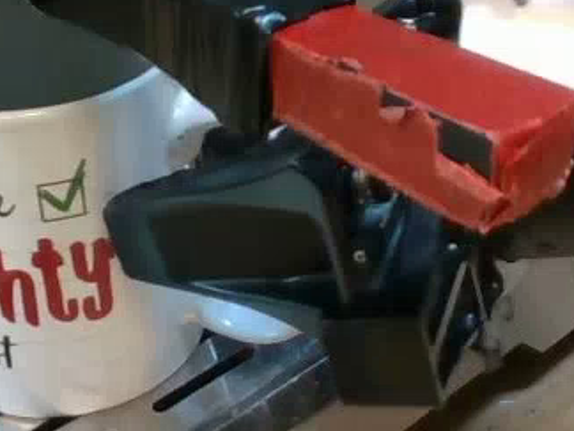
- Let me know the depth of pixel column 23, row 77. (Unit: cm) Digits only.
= 30.2
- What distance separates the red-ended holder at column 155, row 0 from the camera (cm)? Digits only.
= 19.9
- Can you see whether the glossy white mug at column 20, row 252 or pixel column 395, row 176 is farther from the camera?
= glossy white mug at column 20, row 252
